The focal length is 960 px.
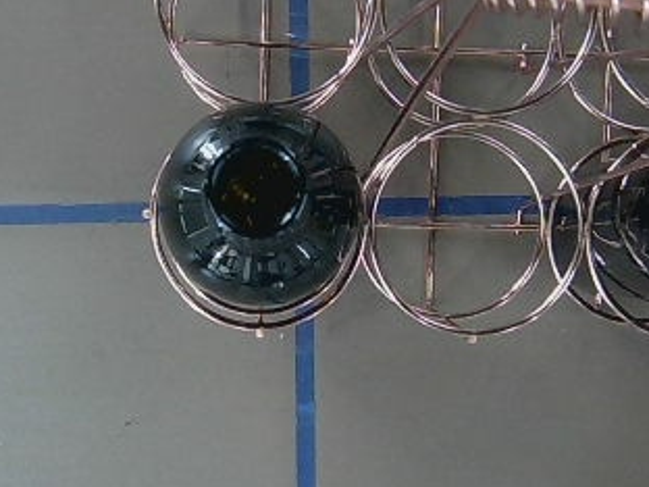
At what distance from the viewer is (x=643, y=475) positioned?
50.6 cm

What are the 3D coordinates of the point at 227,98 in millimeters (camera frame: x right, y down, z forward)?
(-38, -57, 384)

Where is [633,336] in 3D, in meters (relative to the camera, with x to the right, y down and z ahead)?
(0.161, 0.048, 0.502)

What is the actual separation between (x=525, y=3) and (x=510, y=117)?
12.63 inches

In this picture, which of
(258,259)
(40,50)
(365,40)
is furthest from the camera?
(40,50)

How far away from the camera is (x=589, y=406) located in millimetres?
504

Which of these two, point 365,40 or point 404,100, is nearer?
point 365,40

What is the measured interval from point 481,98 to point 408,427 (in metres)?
0.17

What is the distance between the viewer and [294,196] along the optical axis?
0.790 ft

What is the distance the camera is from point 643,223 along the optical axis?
1.177 feet

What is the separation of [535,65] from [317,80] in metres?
0.11

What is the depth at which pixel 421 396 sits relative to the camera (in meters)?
0.50

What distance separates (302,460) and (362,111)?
7.22 inches

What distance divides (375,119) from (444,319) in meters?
0.11

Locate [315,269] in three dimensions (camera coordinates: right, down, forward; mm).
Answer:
(-3, 9, 332)

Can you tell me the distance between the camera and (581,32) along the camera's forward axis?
49.4 cm

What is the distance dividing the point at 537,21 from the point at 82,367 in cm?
29.2

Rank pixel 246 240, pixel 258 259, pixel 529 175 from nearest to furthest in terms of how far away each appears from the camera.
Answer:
pixel 246 240 → pixel 258 259 → pixel 529 175

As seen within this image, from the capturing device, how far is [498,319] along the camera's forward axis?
1.640ft

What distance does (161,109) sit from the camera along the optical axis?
489 mm

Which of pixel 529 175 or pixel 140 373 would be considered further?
pixel 140 373

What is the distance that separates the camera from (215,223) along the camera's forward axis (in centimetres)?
24.3

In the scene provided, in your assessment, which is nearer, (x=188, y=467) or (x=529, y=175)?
(x=529, y=175)
